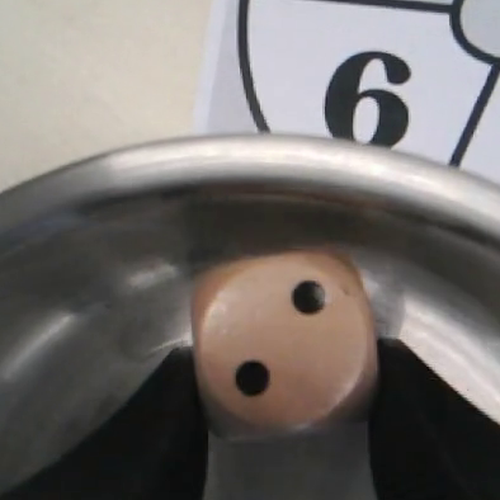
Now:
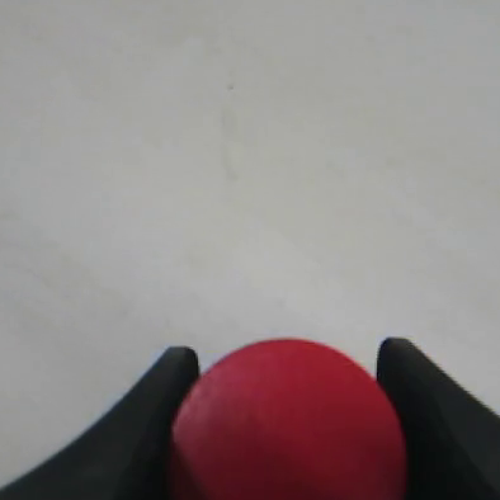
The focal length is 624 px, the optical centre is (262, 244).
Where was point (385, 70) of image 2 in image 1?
out of view
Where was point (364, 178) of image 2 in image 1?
out of view
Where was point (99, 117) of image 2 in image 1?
out of view
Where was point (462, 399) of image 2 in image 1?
on the gripper
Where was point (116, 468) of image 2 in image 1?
on the gripper
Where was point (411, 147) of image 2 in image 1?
out of view
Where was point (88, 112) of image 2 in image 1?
out of view
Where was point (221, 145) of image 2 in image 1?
out of view
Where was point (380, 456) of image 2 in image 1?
on the gripper
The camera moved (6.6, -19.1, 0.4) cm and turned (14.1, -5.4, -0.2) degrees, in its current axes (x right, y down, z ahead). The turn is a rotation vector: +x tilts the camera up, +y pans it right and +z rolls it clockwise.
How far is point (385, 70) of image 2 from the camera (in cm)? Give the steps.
In image 1: out of view, so can't triangulate
Estimated depth ≈ 21.9 cm
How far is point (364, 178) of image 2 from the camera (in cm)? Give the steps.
In image 1: out of view, so can't triangulate
Estimated depth ≈ 20.7 cm
